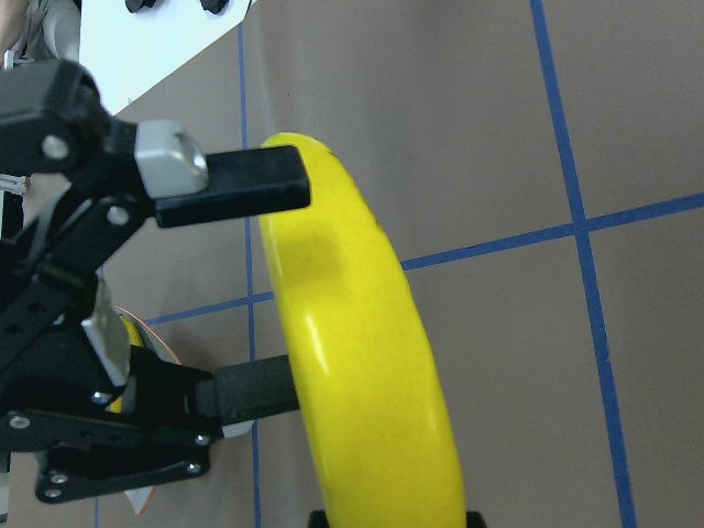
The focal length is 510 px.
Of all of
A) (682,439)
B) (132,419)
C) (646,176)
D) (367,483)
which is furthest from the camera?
(646,176)

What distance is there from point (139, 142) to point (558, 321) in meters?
0.355

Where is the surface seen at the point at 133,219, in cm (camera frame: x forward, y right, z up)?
(14.9, -6.4, 1.3)

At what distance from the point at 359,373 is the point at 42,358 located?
125 millimetres

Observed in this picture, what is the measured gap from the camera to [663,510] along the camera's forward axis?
1.131ft

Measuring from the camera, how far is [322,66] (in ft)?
1.989

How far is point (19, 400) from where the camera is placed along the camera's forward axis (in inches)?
7.69

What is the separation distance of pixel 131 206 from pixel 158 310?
26.64 inches

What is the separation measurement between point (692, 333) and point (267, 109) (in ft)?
1.738

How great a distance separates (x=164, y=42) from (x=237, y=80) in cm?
48.8

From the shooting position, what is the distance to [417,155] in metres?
0.506

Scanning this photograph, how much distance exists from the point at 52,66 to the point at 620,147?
0.384 m

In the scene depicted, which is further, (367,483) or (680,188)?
(680,188)

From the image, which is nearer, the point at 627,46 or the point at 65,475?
the point at 65,475

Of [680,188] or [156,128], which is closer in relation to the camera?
[156,128]

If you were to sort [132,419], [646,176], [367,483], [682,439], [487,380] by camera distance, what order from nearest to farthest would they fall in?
[367,483], [132,419], [682,439], [646,176], [487,380]

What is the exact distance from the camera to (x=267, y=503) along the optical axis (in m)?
0.584

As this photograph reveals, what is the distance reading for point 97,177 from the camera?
0.463ft

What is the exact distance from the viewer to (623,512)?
0.360 metres

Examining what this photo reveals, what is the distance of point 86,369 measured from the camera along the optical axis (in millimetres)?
194

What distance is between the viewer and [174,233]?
2.534ft

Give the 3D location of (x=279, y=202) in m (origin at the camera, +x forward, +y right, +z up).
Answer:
(0.145, -0.021, 0.017)

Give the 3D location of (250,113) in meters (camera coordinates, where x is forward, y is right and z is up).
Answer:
(0.686, -0.138, 0.201)
